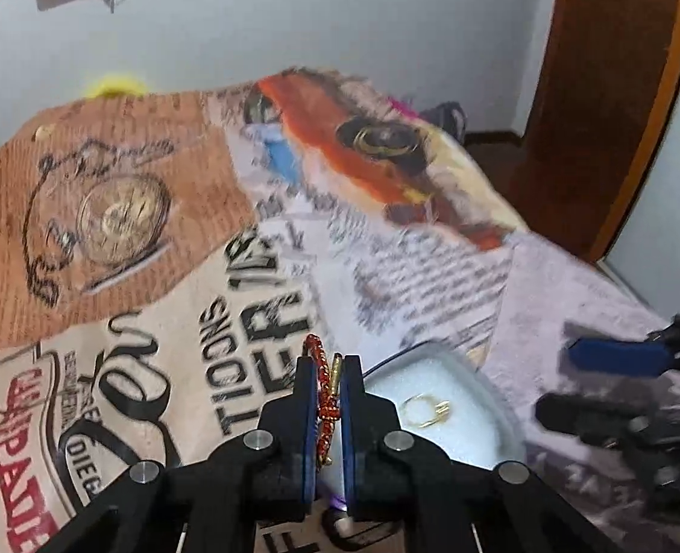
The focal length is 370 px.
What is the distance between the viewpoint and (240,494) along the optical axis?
0.208 ft

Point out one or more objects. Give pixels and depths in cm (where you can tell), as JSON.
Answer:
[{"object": "gold ring", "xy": [428, 408]}, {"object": "red beaded bracelet", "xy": [327, 412]}, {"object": "wooden wardrobe", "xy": [620, 67]}, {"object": "heart-shaped purple tin", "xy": [451, 358], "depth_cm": 18.7}]

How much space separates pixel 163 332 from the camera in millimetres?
244

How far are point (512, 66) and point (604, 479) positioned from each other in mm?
2090

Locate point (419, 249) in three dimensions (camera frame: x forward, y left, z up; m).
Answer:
(0.290, -0.064, 0.021)

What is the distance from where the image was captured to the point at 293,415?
9.2 cm

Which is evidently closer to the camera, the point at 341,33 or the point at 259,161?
the point at 259,161

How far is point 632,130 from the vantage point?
1227mm

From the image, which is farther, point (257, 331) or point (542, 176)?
point (542, 176)

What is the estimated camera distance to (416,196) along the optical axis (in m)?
0.529

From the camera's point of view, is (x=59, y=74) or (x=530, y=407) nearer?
(x=530, y=407)

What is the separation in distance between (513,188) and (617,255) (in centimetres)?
71.2

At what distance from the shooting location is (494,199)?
559mm

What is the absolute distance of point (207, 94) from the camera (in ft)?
2.083

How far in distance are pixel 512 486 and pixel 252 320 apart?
0.178 metres

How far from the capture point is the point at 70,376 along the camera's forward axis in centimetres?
23.8

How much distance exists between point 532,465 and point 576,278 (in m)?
0.180

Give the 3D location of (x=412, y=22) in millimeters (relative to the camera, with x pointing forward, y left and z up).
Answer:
(1261, -310, 1059)
